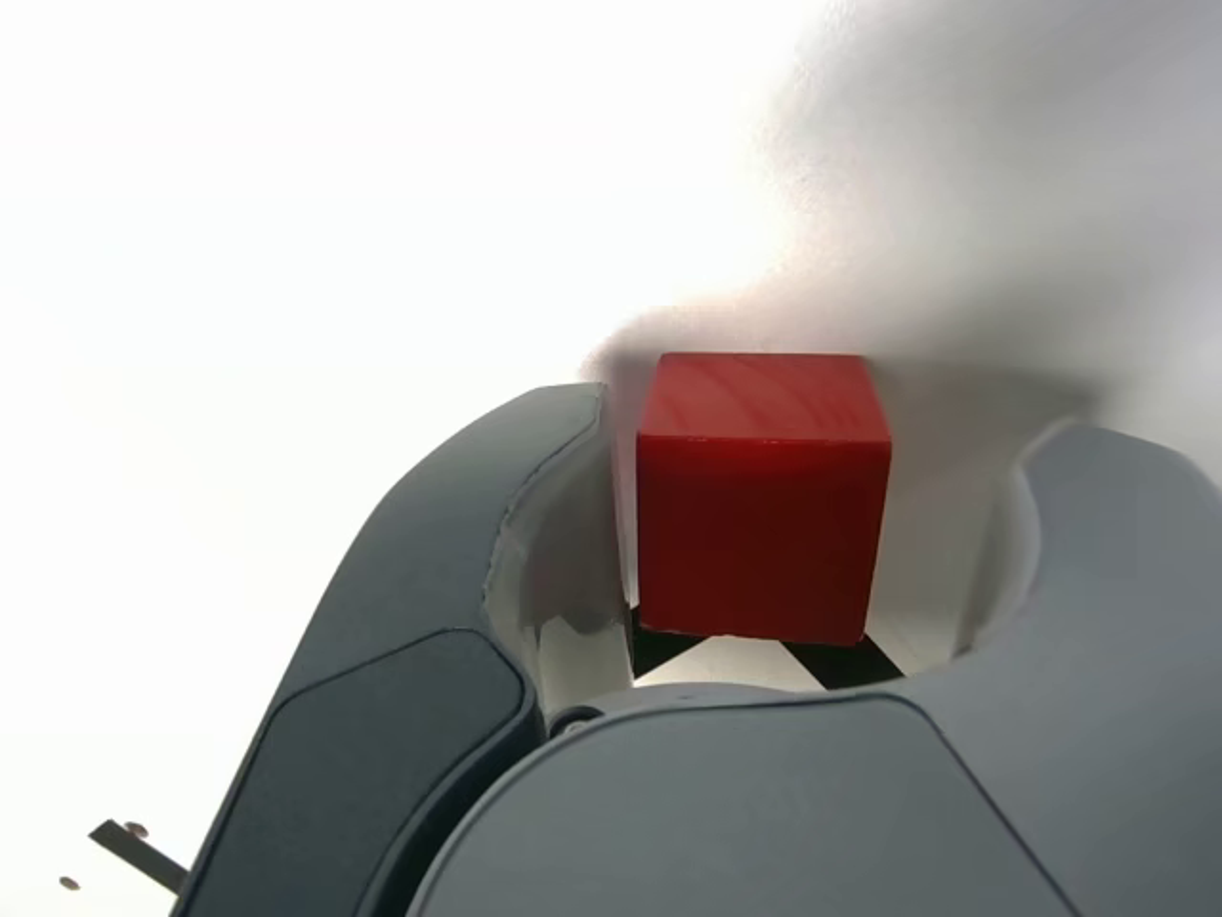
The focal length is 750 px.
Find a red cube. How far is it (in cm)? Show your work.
Location: (760, 447)
Edges: (639, 495), (883, 501)
Size in pixels = sqrt((883 - 639)^2 + (501 - 495)^2) = 244 px
True size ≈ 3.7 cm
Depth = focal length * true size / size in pixels = 750 * 3.7 / 244 = 11.4 cm
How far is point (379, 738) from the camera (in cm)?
6.7
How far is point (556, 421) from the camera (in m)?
0.11
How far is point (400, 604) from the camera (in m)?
0.08
